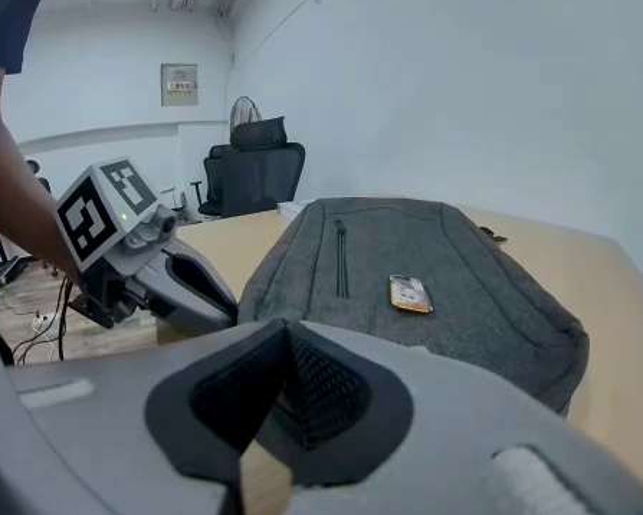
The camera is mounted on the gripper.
Let me know how far beyond point (394, 225) point (317, 127) sits along the viewing direction. I need it in inches.
35.9 inches
What's the camera's distance to point (177, 105) (inches)?
69.8 inches
How far from the camera would you say point (197, 89) is (inches)?
71.9 inches
Can you tell how far point (373, 158) is from the camera (inches)?
42.4 inches
Measure how far point (243, 230) and point (261, 153) are from each other. I need it in inches.
26.7 inches
Is distance camera to point (243, 230) smaller than 12 inches? (Y/N)
N
